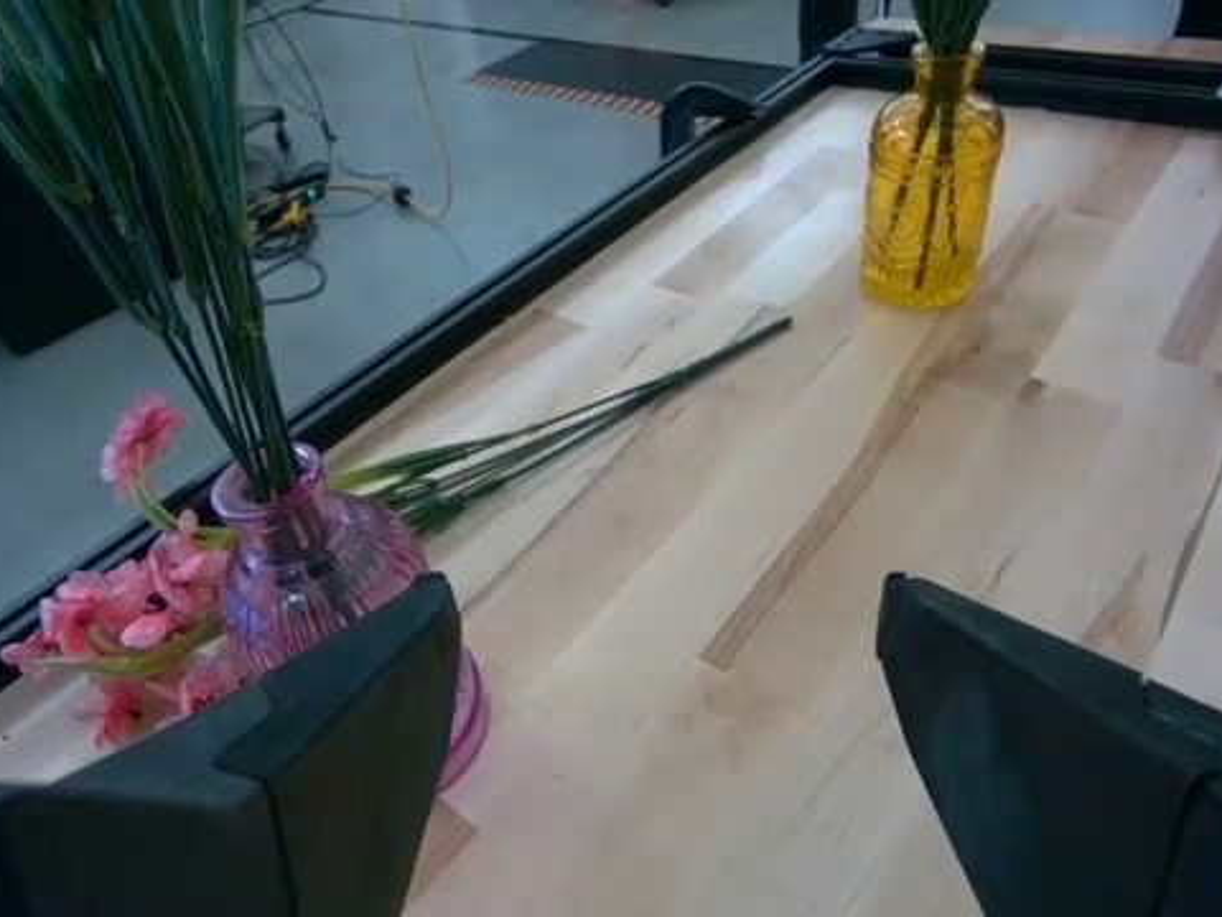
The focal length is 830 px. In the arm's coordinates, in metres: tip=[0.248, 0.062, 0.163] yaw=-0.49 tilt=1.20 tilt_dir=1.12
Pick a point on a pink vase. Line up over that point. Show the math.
Pink vase: at (322, 566)
Going straight down, the gripper lands: below the picture
Error right in the picture ≈ -0.093 m
Error up in the picture ≈ 0.082 m
Picture right, in the arm's axes = (cos(yaw), sin(yaw)) = (cos(-0.49), sin(-0.49)) = (0.882, -0.471)
Picture up, in the arm's axes = (-sin(yaw), cos(yaw)) = (0.471, 0.882)
Move = error right × picture right + error up × picture up = -0.093 × (0.882, -0.471) + 0.082 × (0.471, 0.882) = (-0.043, 0.116) m
Target = tip + move = (0.248, 0.062) + (-0.043, 0.116) = (0.205, 0.178) m
Distance to move = √((-0.043)² + 0.116²) = 0.124 m
Already lined up (within 0.02 m)? 0.124 ≥ 0.02, so no
